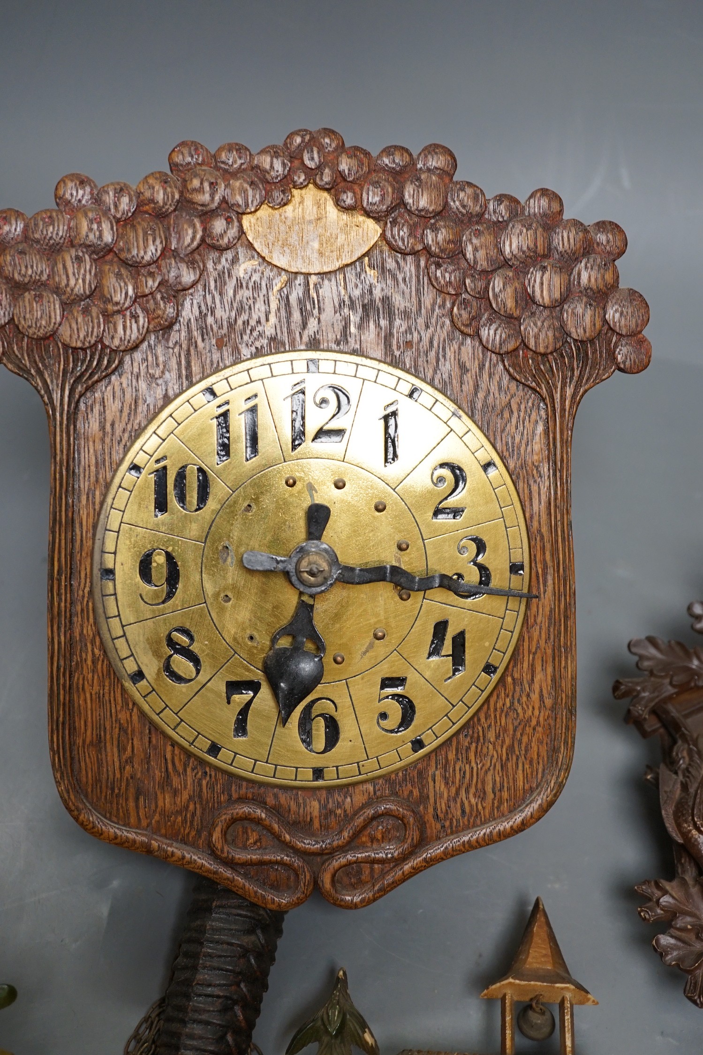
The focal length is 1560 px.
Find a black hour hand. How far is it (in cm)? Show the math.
Pixel: (295, 660)
Edges: (283, 724), (306, 602)
Span in pixels = √((306 - 283)² + (724 - 602)²) = 124 px
True span ≈ 5.0 cm
Distance = focal length · true span / span in pixels = 1560 · 5.0 / 124 = 62.9 cm
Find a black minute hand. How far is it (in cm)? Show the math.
Pixel: (420, 581)
Edges: (338, 573), (537, 594)
Span in pixels = √((537 - 338)² + (594 - 573)²) = 200 px
True span ≈ 8.0 cm
Distance = focal length · true span / span in pixels = 1560 · 8.0 / 200 = 62.4 cm
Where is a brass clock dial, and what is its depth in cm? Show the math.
Pixel: (312, 570)
Edges: (119, 674), (502, 462)
Span in pixels = √((502 - 119)² + (674 - 462)²) = 438 px
True span ≈ 17.9 cm
Distance = focal length · true span / span in pixels = 1560 · 17.9 / 438 = 63.8 cm
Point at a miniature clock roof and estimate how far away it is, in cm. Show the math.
Pixel: (540, 967)
Edges: (537, 899), (546, 1002)
Span in pixels = √((546 - 537)² + (1002 - 899)²) = 103 px
True span ≈ 4.7 cm
Distance = focal length · true span / span in pixels = 1560 · 4.7 / 103 = 71.2 cm
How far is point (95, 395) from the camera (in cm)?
63.0
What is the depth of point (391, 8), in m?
0.79
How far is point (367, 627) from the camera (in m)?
0.64
